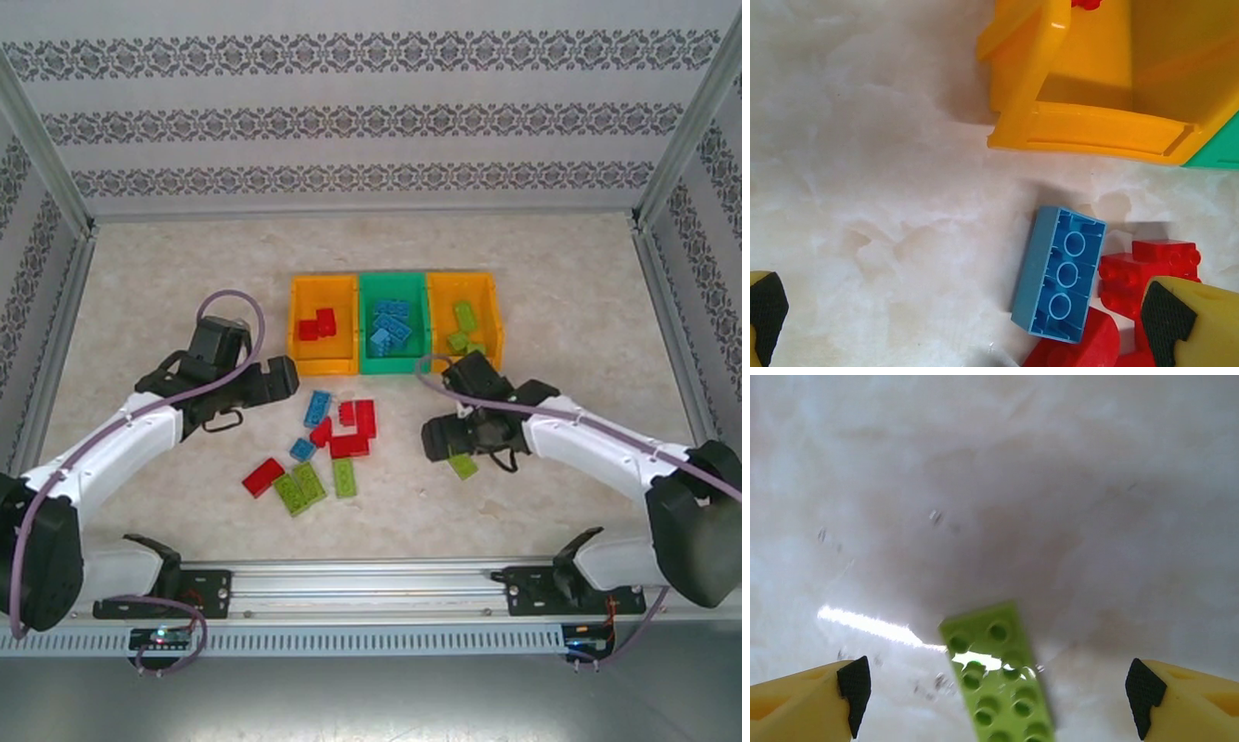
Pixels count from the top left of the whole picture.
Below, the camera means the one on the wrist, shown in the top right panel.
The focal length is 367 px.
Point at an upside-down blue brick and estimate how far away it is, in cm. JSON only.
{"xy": [1060, 273], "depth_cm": 19.3}
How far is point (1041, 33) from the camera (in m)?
0.131
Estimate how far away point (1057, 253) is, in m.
0.193
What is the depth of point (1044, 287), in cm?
19.2
